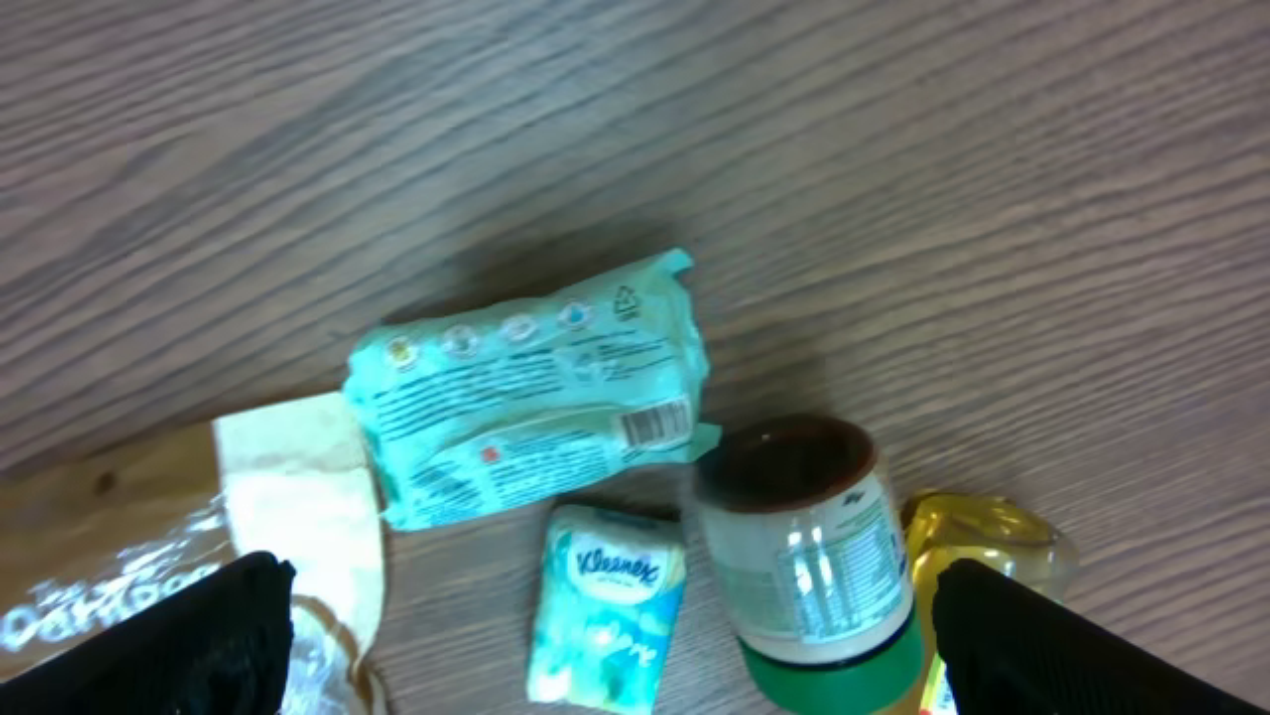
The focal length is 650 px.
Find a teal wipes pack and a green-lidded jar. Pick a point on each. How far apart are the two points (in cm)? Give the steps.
Teal wipes pack: pixel (526, 396), depth ≈ 21.9 cm
Green-lidded jar: pixel (800, 525), depth ≈ 19.4 cm
Difference in the image plane ≈ 9.4 cm
Depth difference = 21.9 - 19.4 = 2.5 cm
Straight-line distance = sqrt(difference in the image plane^2 + depth difference^2) = sqrt(9.4^2 + 2.5^2) = 9.7 cm
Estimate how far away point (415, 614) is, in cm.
26.3
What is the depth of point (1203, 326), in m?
0.261
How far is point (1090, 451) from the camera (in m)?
0.271
